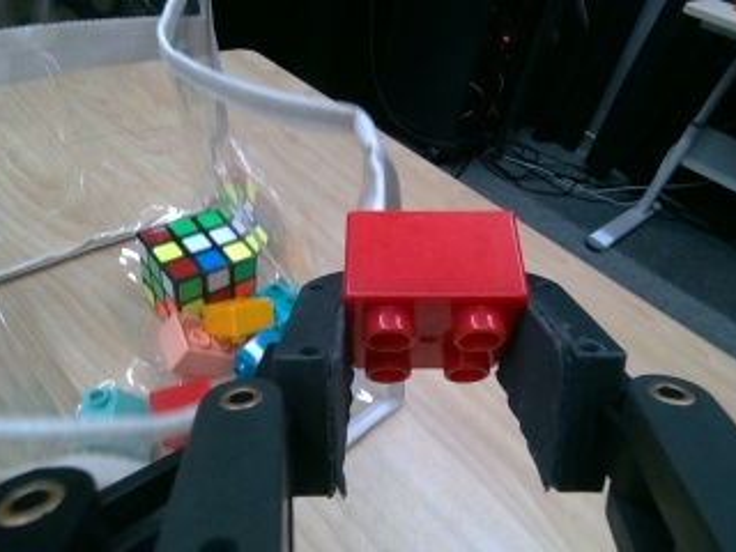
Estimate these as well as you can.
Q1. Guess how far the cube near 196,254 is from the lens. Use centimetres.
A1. 31.6 centimeters

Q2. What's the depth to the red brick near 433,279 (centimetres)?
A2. 8.2 centimeters

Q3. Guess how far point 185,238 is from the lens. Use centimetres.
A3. 32.4 centimeters

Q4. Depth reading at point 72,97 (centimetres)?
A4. 53.5 centimeters

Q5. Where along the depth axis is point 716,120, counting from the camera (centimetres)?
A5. 169.7 centimeters

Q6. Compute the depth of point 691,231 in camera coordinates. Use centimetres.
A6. 188.2 centimeters

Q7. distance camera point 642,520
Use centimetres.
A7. 6.2 centimeters

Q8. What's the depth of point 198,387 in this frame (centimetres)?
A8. 28.0 centimeters

